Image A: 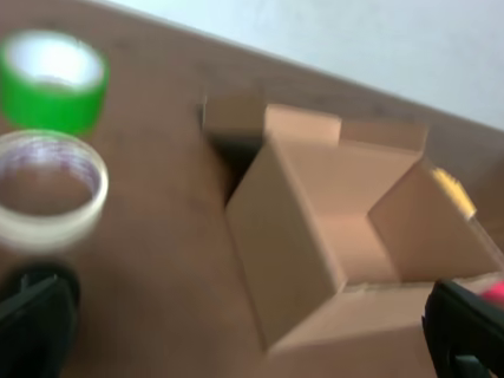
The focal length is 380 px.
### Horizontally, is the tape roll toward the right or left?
Left.

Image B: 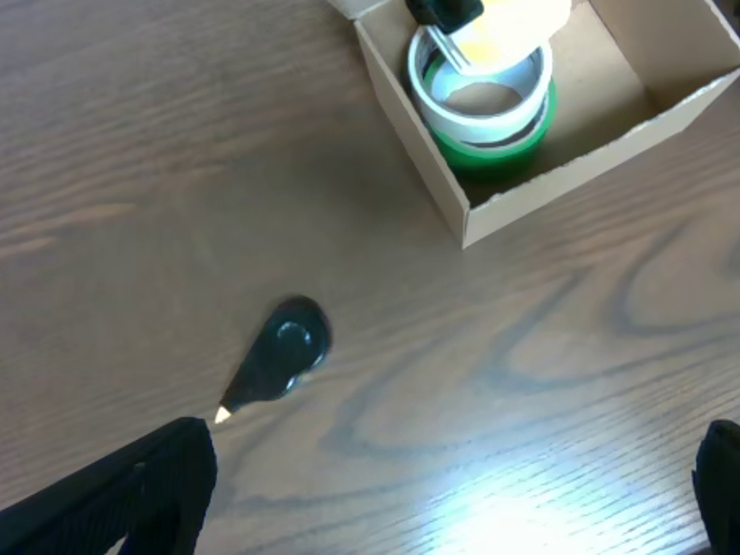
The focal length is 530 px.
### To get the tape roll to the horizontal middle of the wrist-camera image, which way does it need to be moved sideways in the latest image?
Left.

